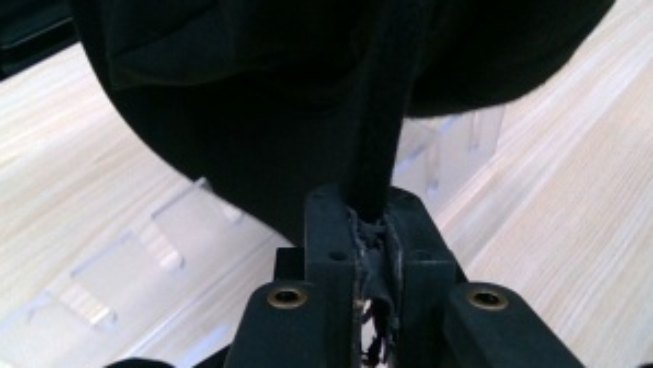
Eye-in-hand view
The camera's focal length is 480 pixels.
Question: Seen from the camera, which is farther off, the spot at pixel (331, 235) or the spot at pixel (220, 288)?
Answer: the spot at pixel (220, 288)

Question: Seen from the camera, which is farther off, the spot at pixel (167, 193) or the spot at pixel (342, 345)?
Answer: the spot at pixel (167, 193)

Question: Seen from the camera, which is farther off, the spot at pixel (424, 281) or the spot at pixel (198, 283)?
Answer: the spot at pixel (198, 283)

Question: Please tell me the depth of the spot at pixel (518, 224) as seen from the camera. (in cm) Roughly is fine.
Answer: 27 centimetres

